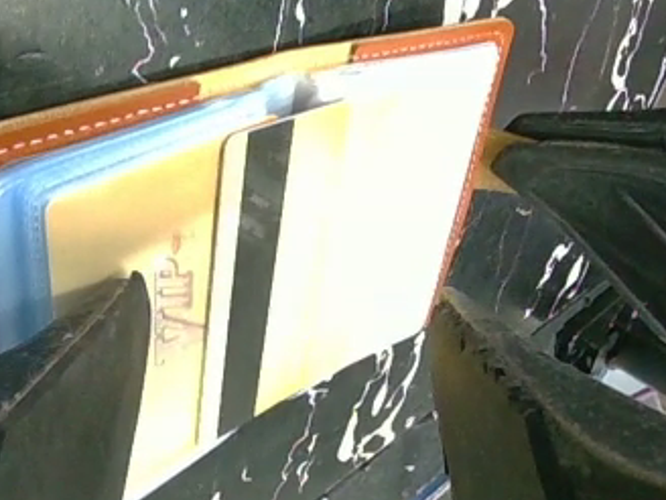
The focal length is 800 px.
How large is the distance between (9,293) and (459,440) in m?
0.075

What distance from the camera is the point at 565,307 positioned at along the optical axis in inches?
17.29

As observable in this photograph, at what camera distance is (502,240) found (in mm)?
317

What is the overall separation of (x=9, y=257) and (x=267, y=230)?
61 millimetres

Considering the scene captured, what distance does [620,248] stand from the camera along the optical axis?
24.6cm

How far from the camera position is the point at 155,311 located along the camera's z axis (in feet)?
0.524

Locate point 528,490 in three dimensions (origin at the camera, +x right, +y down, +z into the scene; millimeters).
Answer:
(20, 25, 86)

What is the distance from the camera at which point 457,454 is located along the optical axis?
122mm

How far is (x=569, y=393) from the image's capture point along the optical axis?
94mm

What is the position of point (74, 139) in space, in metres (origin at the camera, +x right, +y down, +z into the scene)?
(-0.043, -0.018, 0.128)

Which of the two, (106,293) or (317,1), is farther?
(317,1)

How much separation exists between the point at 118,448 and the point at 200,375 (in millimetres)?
55

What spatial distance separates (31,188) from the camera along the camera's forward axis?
0.121 meters

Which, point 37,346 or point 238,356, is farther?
point 238,356

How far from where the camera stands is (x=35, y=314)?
5.26 inches

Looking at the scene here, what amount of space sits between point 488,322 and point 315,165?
0.068 meters

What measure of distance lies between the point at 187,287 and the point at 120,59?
0.049m

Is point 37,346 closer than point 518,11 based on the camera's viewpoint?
Yes

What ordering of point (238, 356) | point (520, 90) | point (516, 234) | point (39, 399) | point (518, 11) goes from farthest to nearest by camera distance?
point (516, 234) → point (520, 90) → point (518, 11) → point (238, 356) → point (39, 399)

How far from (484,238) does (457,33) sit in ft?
0.389

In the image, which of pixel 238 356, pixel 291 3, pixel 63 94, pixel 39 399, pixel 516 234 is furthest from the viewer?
pixel 516 234

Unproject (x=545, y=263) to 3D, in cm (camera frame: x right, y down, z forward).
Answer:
(9.7, 0.5, 37.1)

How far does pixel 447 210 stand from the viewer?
8.91 inches
